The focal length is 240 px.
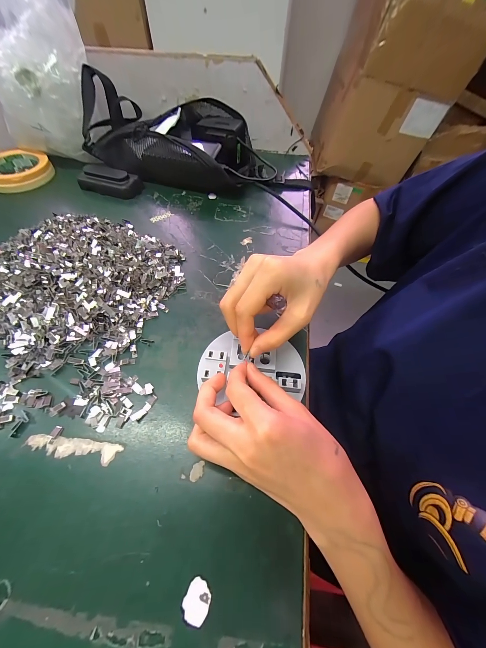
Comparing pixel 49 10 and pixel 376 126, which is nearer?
pixel 49 10

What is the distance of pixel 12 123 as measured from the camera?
41.4 cm

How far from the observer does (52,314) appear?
0.266m

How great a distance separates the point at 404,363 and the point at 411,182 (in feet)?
0.715

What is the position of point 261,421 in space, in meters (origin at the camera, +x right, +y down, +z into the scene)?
(0.012, 0.063, 0.159)

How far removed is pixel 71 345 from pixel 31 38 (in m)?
0.491

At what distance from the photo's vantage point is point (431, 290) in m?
0.211

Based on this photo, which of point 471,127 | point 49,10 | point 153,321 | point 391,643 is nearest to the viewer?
point 391,643

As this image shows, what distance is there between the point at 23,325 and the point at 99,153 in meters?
0.343

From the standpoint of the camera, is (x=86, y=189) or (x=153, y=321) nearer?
(x=153, y=321)

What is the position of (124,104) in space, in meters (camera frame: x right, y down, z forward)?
(-0.218, -0.404, 0.450)

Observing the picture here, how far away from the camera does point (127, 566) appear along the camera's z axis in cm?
17.1

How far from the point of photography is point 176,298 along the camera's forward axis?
0.304 metres

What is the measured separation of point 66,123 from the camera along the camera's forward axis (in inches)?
16.49

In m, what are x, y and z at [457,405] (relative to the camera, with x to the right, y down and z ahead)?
(0.154, 0.058, 0.176)

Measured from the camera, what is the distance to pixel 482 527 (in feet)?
0.498

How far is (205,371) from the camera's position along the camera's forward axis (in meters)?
0.229

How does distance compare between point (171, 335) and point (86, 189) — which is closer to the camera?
point (171, 335)

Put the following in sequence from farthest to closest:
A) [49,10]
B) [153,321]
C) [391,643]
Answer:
[49,10], [153,321], [391,643]

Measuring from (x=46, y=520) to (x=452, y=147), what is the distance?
5.894ft

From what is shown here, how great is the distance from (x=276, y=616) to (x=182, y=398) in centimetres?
16.5

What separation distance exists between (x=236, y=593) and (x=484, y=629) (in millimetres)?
157

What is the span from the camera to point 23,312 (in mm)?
268
